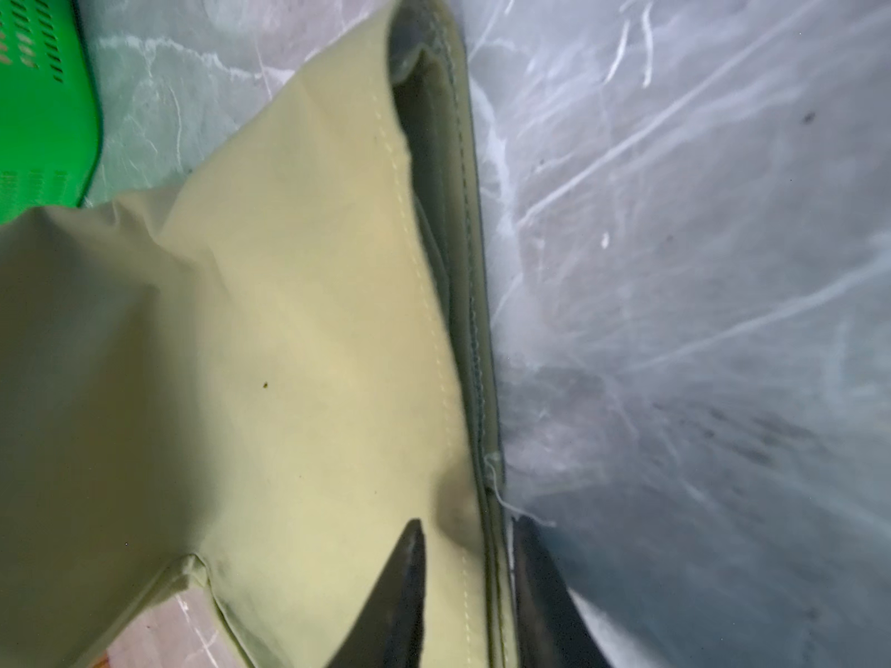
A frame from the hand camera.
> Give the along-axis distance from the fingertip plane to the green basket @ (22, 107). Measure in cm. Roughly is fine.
20 cm
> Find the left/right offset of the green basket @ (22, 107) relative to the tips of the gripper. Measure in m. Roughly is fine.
left: 0.27 m
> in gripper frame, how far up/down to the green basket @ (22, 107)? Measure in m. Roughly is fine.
up: 0.09 m
